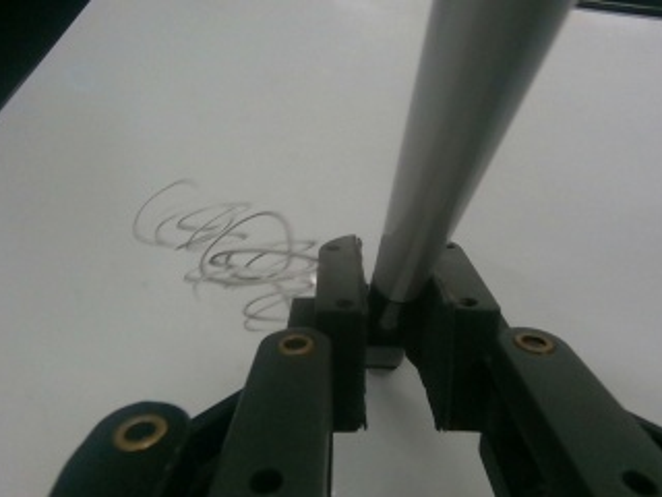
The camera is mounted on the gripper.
(1) What depth does the camera see the scribble @ x=224, y=253 at?
Solution: 156 millimeters
(2) In terms of depth, which comes first from the camera: the point at x=174, y=278 or the marker @ x=468, y=114?
Solution: The marker @ x=468, y=114
(3) For my depth test, please say which of the point at x=420, y=324 and the point at x=356, y=444 is the farther object.
Solution: The point at x=356, y=444
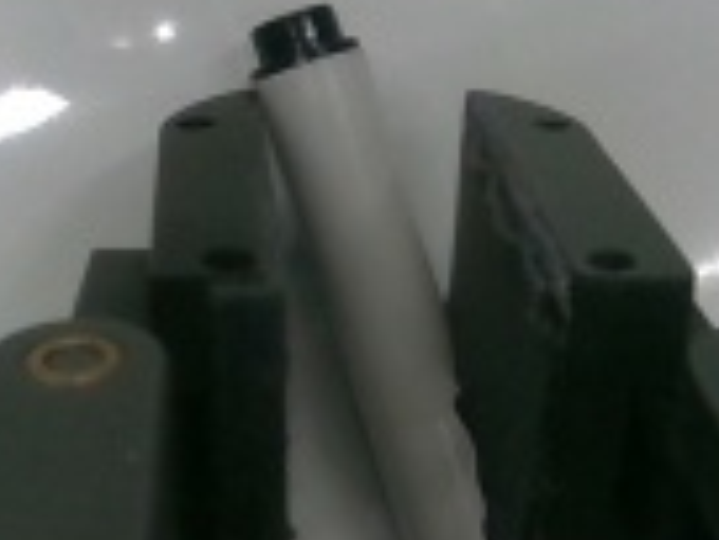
(4) What depth does the camera see the white marker @ x=388, y=383 at?
Solution: 100 millimeters
